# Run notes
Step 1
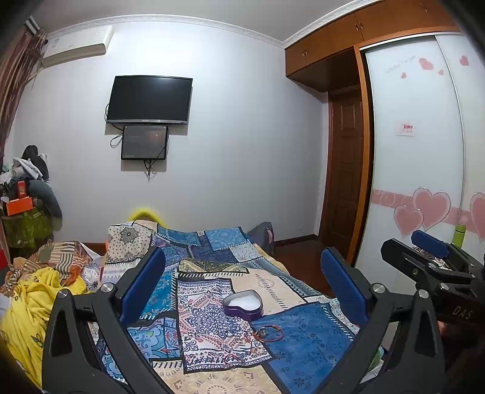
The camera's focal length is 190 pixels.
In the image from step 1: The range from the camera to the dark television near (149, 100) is 127 centimeters.
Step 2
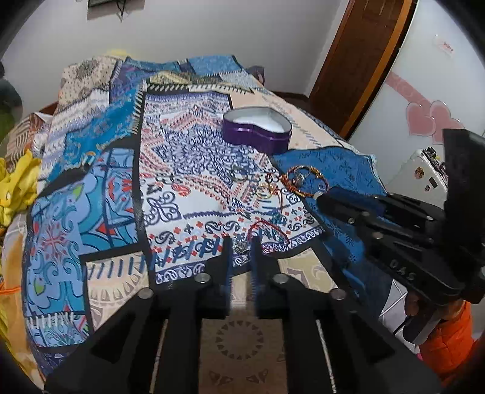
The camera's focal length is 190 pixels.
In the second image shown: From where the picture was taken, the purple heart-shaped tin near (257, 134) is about 23 centimeters away.
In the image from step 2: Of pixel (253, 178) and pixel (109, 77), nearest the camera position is pixel (253, 178).
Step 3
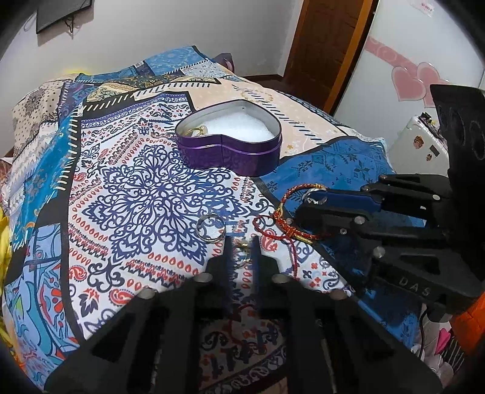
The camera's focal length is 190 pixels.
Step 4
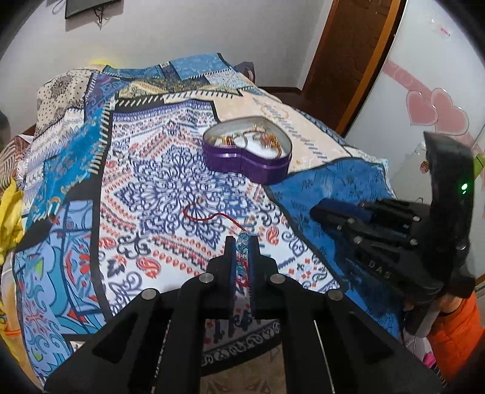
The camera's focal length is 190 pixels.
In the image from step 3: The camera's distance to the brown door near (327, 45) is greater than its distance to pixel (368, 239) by 112 centimeters.
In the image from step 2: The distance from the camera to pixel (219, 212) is 15 centimeters.
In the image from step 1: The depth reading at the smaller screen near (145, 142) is 132 centimeters.
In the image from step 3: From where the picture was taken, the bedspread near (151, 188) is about 15 centimeters away.
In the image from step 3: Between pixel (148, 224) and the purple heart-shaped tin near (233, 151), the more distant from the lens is the purple heart-shaped tin near (233, 151).
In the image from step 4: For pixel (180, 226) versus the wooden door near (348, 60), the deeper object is the wooden door near (348, 60).
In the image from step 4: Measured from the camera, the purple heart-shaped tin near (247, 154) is 18 centimeters away.
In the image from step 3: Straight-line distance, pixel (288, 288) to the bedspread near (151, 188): 13 centimeters.
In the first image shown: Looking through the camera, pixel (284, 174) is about 203 centimeters away.
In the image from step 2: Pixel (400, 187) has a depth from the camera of 70 centimeters.
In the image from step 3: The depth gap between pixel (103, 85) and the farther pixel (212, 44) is 96 centimeters.
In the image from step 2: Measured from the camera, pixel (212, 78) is 37 centimeters away.
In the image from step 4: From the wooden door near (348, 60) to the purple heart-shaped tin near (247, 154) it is 192 centimeters.
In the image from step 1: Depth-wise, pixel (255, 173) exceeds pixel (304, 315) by 152 centimeters.
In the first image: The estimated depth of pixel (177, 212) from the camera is 161 centimeters.
